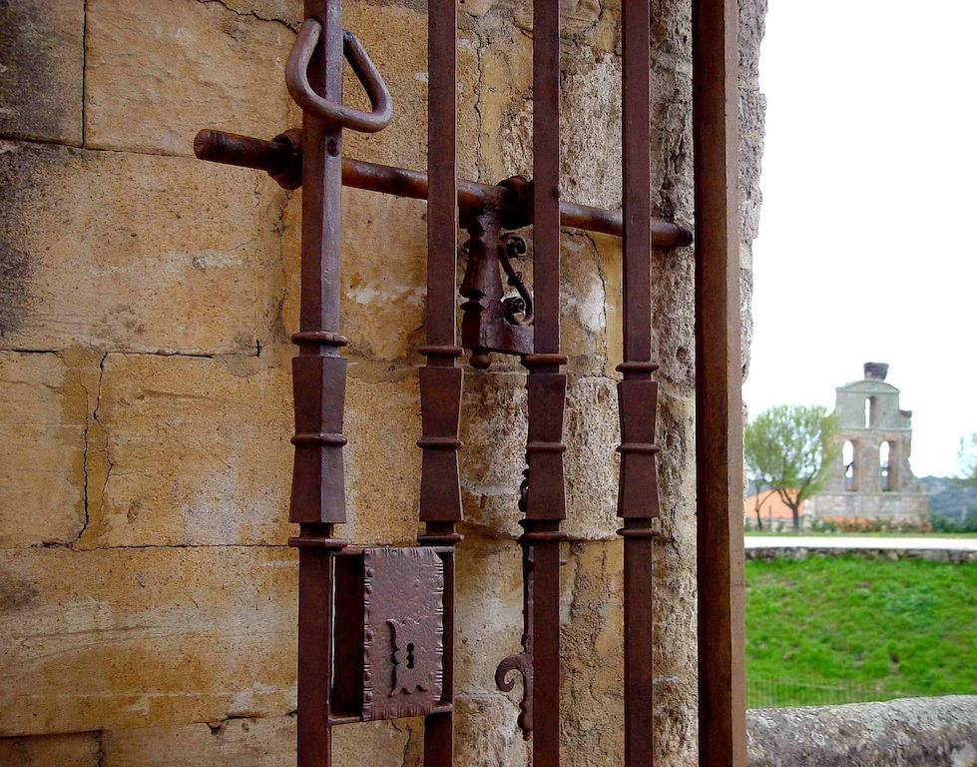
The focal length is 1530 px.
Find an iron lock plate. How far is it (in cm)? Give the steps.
Location: (389, 632)
Opposite edges: (385, 718), (395, 548)
Span in the image = sqrt((395 - 385)^2 + (718 - 548)^2) = 170 px
Physical span ≈ 19.0 cm
Distance = focal length * physical span / span in the image = 1530 * 19.0 / 170 = 171.0 cm
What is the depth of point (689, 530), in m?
2.110
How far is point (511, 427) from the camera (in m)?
1.993
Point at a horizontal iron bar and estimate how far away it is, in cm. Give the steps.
Location: (417, 185)
Opposite edges: (194, 141), (689, 237)
Span in the image = sqrt((689 - 194)^2 + (237 - 141)^2) = 504 px
Physical span ≈ 60.9 cm
Distance = focal length * physical span / span in the image = 1530 * 60.9 / 504 = 184.9 cm
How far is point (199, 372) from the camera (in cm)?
184.2
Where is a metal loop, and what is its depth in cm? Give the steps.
Location: (360, 72)
Opposite edges: (294, 44), (386, 125)
Span in the image = sqrt((386 - 294)^2 + (125 - 44)^2) = 123 px
Physical span ≈ 13.5 cm
Distance = focal length * physical span / span in the image = 1530 * 13.5 / 123 = 167.9 cm
